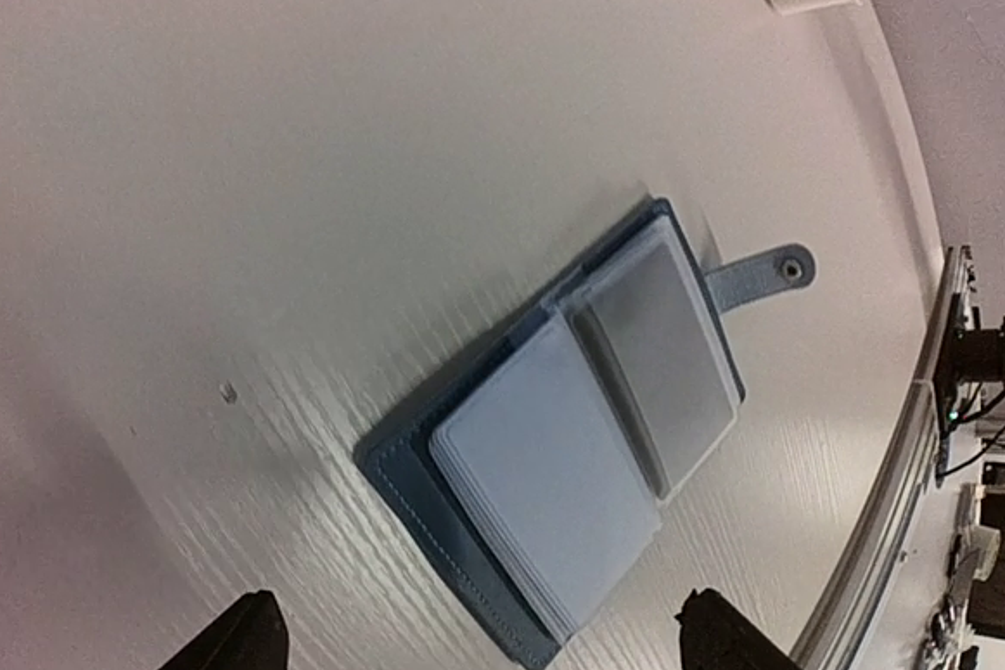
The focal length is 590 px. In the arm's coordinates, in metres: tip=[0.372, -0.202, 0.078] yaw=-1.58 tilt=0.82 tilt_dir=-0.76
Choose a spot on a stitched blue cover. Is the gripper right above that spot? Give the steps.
Stitched blue cover: pixel (395, 461)
Going straight down, the gripper lands at: (327, 545)
Error right in the image ≈ 0.017 m
Error up in the image ≈ 0.023 m
Image right, in the arm's axes = (cos(yaw), sin(yaw)) = (cos(-1.58), sin(-1.58)) = (-0.009, -1.000)
Image up, in the arm's axes = (-sin(yaw), cos(yaw)) = (1.000, -0.009)
Move = error right × image right + error up × image up = 0.017 × (-0.009, -1.000) + 0.023 × (1.000, -0.009) = (0.023, -0.017) m
Target = tip + move = (0.372, -0.202) + (0.023, -0.017) = (0.395, -0.219) m
Distance to move = √(0.023² + (-0.017)²) = 0.029 m
Lined up (within 0.02 m)? 0.029 ≥ 0.02, so no
